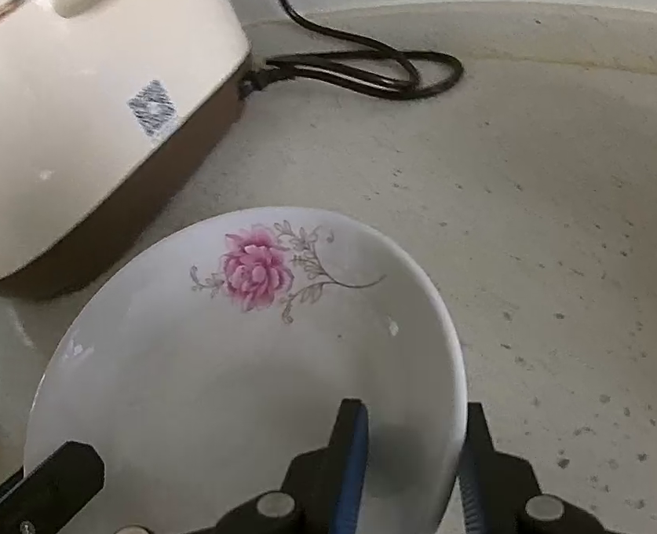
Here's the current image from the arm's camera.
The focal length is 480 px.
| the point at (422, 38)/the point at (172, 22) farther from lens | the point at (422, 38) |
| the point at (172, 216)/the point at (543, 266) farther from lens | the point at (172, 216) |
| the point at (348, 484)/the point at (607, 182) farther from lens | the point at (607, 182) |
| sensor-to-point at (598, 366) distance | 5 inches |
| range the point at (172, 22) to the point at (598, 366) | 10 inches |
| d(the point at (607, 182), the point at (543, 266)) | 2 inches |
